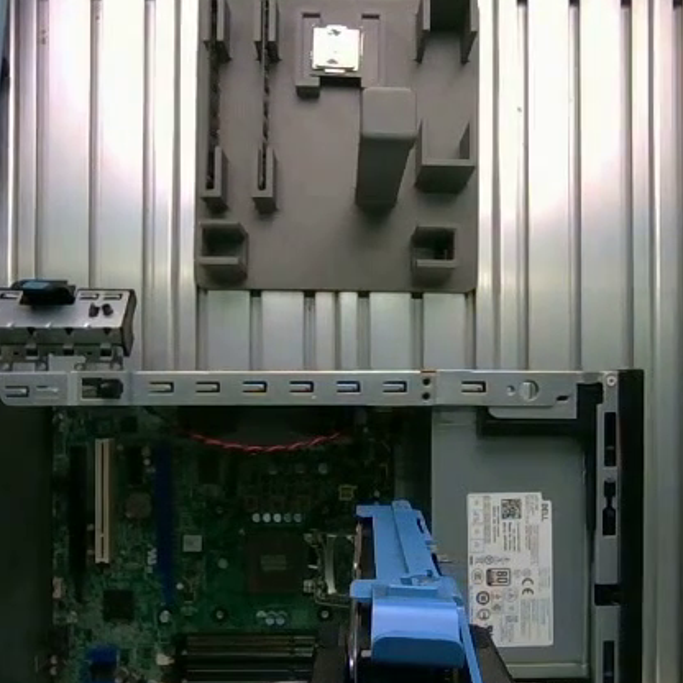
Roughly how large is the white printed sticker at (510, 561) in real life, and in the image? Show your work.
Real span: about 7.6 cm
Opposite edges: (510, 495), (510, 646)
Span in the image = 646 - 495 = 151 px
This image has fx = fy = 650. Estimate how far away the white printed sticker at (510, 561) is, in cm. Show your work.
Distance from the camera = focal length * real span / span in the image = 650 * 7.6 / 151 = 32.7 cm
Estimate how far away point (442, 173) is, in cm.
45.0
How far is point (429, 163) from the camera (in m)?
0.44
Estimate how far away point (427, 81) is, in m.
0.48
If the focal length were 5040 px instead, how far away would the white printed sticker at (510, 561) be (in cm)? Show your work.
Distance from the camera = focal length * real span / span in the image = 5040 * 7.6 / 151 = 253.7 cm
